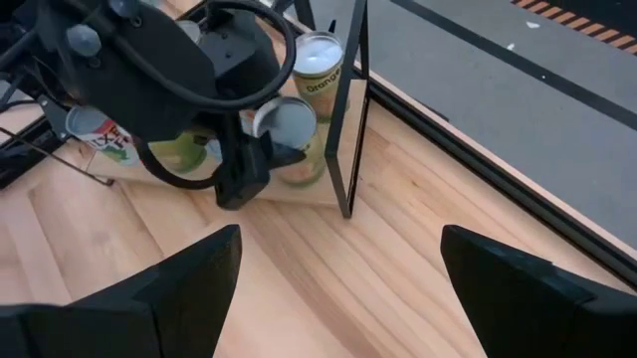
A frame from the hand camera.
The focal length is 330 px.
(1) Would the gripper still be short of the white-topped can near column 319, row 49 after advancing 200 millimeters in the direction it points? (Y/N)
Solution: Y
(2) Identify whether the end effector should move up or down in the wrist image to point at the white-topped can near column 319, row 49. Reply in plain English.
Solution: Aiming the end effector at the white-topped can near column 319, row 49 requires, in the camera image, a move up.
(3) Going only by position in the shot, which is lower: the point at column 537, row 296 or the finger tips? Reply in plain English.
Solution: In the shot, the point at column 537, row 296 appears lower than the finger tips.
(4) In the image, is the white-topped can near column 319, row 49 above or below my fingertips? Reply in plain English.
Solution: The white-topped can near column 319, row 49 appears above the fingertips in the image.
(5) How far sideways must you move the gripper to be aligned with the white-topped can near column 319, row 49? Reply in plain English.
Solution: The side-to-side move that centers the gripper on the white-topped can near column 319, row 49 is 6 millimeters to the left.
